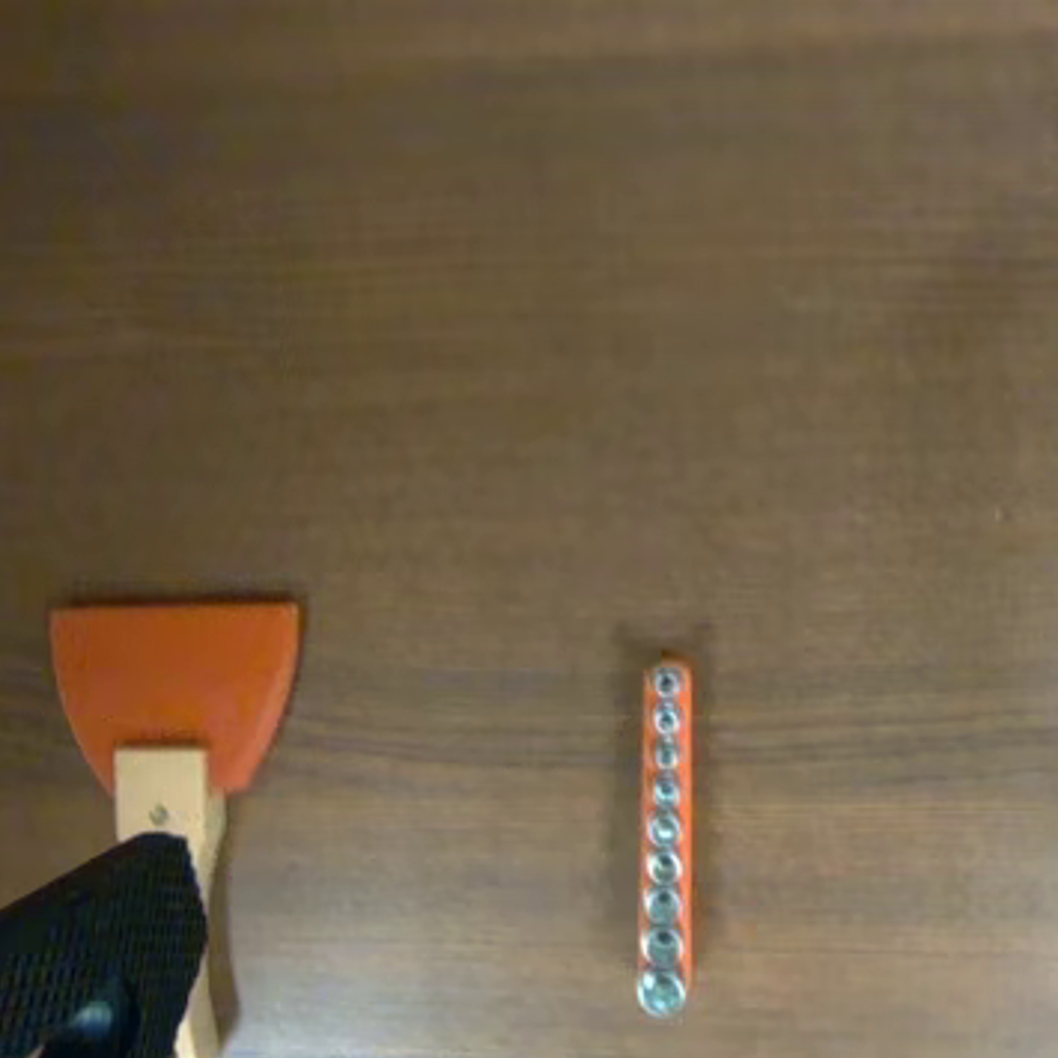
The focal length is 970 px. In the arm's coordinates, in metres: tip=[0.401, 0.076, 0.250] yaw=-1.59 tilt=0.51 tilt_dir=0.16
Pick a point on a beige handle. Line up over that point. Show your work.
Beige handle: pixel (168, 803)
Spot straight below the gripper: (729, 667)
Error right in the image ≈ -0.203 m
Error up in the image ≈ -0.052 m
Image right, in the arm's axes = (cos(yaw), sin(yaw)) = (cos(-1.59), sin(-1.59)) = (-0.019, -1.000)
Image up, in the arm's axes = (-sin(yaw), cos(yaw)) = (1.000, -0.019)
Move = error right * image right + error up * image up = -0.203 * (-0.019, -1.000) + (-0.052) * (1.000, -0.019) = (-0.048, 0.204) m
Goal = tip + move = (0.401, 0.076) + (-0.048, 0.204) = (0.353, 0.280) m
Distance to move = sqrt((-0.048)^2 + 0.204^2) = 0.210 m
Lined up already (within 0.02 m)? 0.210 >= 0.02, so no
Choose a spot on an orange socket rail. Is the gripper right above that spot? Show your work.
Orange socket rail: pixel (666, 928)
Spot straight below the gripper: (729, 667)
Error right in the image ≈ -0.020 m
Error up in the image ≈ -0.088 m
Image right, in the arm's axes = (cos(yaw), sin(yaw)) = (cos(-1.59), sin(-1.59)) = (-0.019, -1.000)
Image up, in the arm's axes = (-sin(yaw), cos(yaw)) = (1.000, -0.019)
Move = error right * image right + error up * image up = -0.020 * (-0.019, -1.000) + (-0.088) * (1.000, -0.019) = (-0.088, 0.022) m
Goal = tip + move = (0.401, 0.076) + (-0.088, 0.022) = (0.313, 0.098) m
Distance to move = sqrt((-0.088)^2 + 0.022^2) = 0.091 m
Lined up (within 0.02 m)? 0.091 >= 0.02, so no
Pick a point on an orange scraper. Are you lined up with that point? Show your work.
Orange scraper: pixel (174, 672)
Spot straight below the gripper: (729, 667)
Error right in the image ≈ -0.207 m
Error up in the image ≈ -0.005 m
Image right, in the arm's axes = (cos(yaw), sin(yaw)) = (cos(-1.59), sin(-1.59)) = (-0.019, -1.000)
Image up, in the arm's axes = (-sin(yaw), cos(yaw)) = (1.000, -0.019)
Move = error right * image right + error up * image up = -0.207 * (-0.019, -1.000) + (-0.005) * (1.000, -0.019) = (-0.001, 0.207) m
Goal = tip + move = (0.401, 0.076) + (-0.001, 0.207) = (0.400, 0.283) m
Distance to move = sqrt((-0.001)^2 + 0.207^2) = 0.207 m
Lined up (within 0.02 m)? 0.207 >= 0.02, so no
